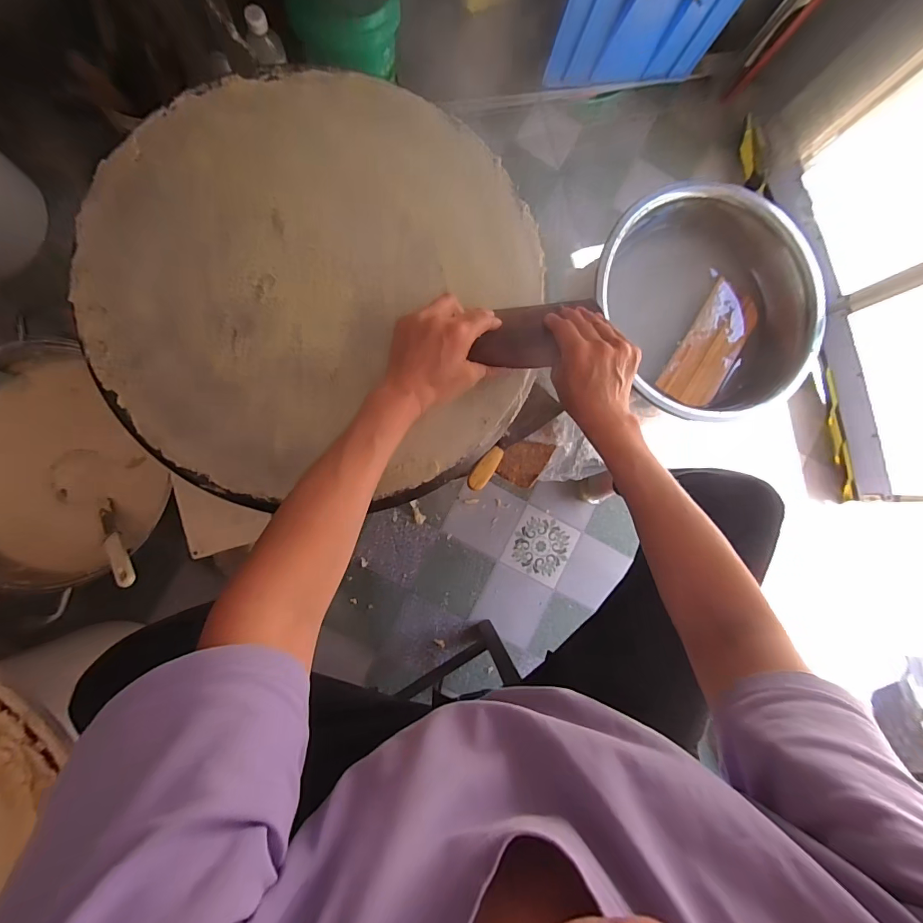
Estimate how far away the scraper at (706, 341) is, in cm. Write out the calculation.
Endpoints: (746, 296), (681, 404)
Physical size ~ 19.8 cm
Apparent size = sqrt((746 - 681)**2 + (404 - 296)**2) = 126 px
Focal length ~ 420 px
Distance = focal length * physical size / apparent size = 420 * 19.8 / 126 = 66.0 cm
